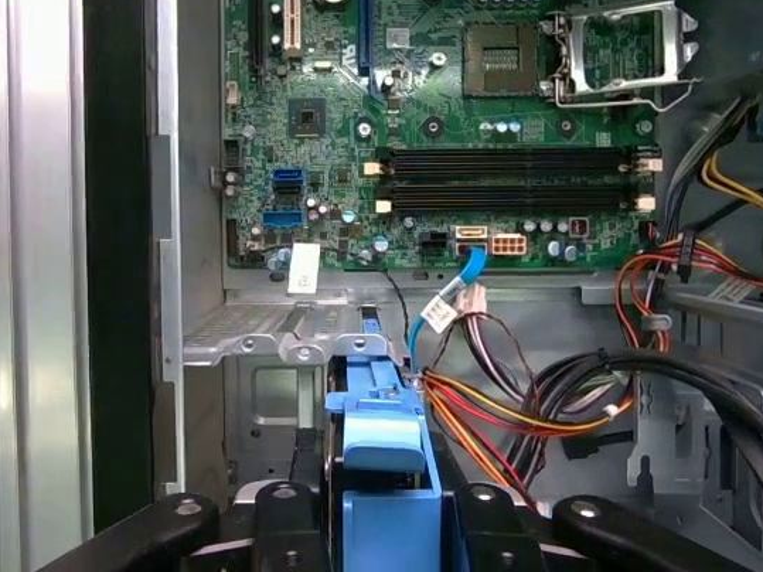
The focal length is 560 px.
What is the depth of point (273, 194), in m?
0.32
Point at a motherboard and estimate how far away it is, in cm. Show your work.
Pixel: (408, 129)
Edge pixels: (223, 79), (628, 82)
Apparent span = √((628 − 223)² + (82 − 79)²) = 405 px
Real span ≈ 22.2 cm
Depth = focal length × real span ÷ apparent span = 560 × 22.2 ÷ 405 = 30.7 cm
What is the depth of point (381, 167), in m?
0.30
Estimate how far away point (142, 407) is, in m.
0.17
